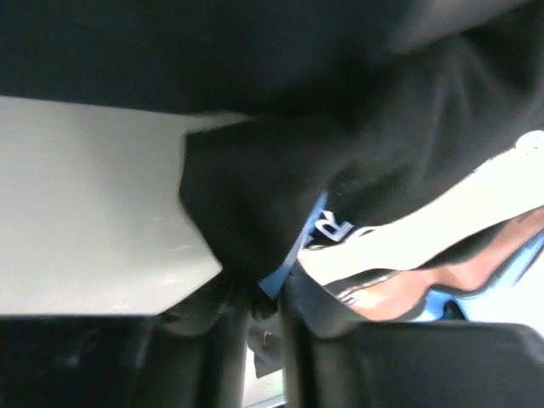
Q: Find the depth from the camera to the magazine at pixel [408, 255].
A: about 163 millimetres
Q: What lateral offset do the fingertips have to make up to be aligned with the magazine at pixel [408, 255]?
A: right: 71 millimetres
